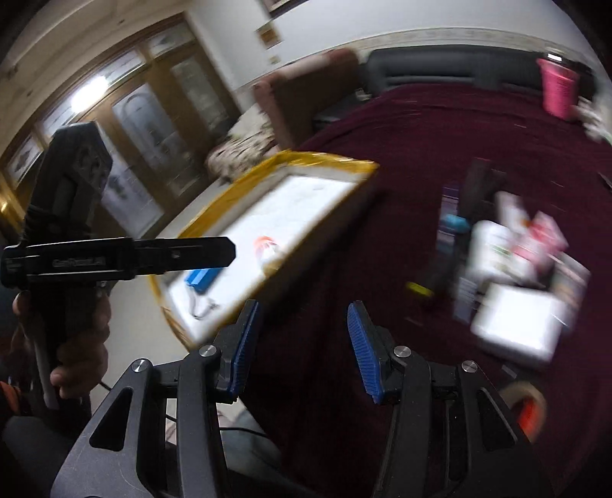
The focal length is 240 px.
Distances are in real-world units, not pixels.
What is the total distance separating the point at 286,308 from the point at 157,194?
9.921 ft

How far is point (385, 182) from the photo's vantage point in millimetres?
292

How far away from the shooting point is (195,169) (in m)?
2.76

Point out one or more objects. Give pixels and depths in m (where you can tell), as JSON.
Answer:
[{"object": "tape roll", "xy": [527, 407]}, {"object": "tube", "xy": [267, 248], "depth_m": 0.280}, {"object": "blue box", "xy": [202, 277], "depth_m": 0.263}]

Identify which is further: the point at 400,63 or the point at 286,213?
the point at 400,63

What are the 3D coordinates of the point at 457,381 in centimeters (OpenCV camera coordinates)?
(5.5, 4.7, 6.2)

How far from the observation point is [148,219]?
2500mm

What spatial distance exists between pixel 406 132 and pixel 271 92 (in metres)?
1.09

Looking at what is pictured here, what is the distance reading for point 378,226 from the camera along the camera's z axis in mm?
246

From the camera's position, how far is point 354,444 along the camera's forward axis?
0.12 metres

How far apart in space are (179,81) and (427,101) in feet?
10.22

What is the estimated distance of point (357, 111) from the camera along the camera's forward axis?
0.49m

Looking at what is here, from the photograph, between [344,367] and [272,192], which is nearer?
[344,367]

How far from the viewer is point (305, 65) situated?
3.863 ft

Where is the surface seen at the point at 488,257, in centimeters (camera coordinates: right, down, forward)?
(14.1, 0.5, 13.9)

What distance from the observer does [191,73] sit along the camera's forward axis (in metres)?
2.19

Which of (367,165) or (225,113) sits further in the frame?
(225,113)

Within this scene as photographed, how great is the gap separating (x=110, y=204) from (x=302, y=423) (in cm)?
312.0
